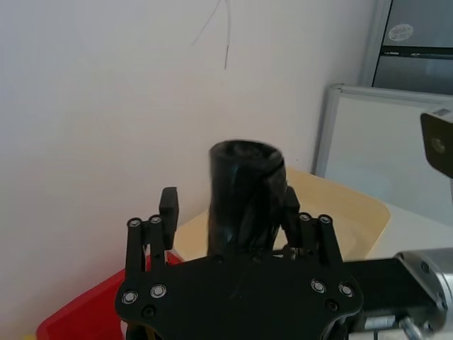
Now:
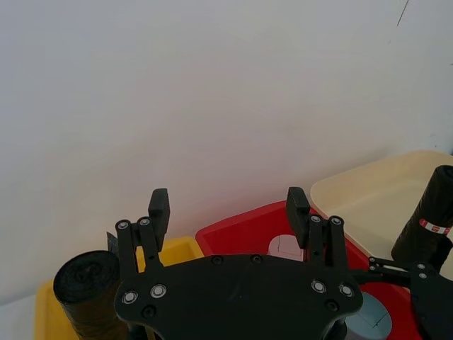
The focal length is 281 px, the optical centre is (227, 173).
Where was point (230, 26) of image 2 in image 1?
[31, 94]
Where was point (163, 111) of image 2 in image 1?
out of view
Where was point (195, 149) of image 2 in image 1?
[25, 228]
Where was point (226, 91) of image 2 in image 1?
[48, 160]
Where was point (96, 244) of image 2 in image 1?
out of view
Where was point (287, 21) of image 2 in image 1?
[103, 80]
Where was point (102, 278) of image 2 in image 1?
out of view
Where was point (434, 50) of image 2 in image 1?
[267, 85]
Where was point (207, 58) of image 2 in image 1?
[10, 130]
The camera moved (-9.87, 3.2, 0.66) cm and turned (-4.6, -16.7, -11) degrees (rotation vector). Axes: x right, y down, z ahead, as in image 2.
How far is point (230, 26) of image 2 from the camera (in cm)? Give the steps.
In image 1: (31, 94)
Lens distortion: small
Corrected for the turn = (31, 94) rotated by (4.6, 16.7, 11) degrees = (148, 56)
Shift in x = 148 - 230 = -82 px
Pixels from centre = 148 - 227 = -79 px
Depth = (focal length × move right - pixels from centre × move ahead) / shift = (281 × (-9.87) - (-79) × 0.66) / (-82) = (-2773.47 - (-52.14)) / (-82) = -2721.33 / (-82) = 33.2 cm
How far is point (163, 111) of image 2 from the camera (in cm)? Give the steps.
In image 1: out of view, so can't triangulate
Depth by eye ≈ 34.0 cm
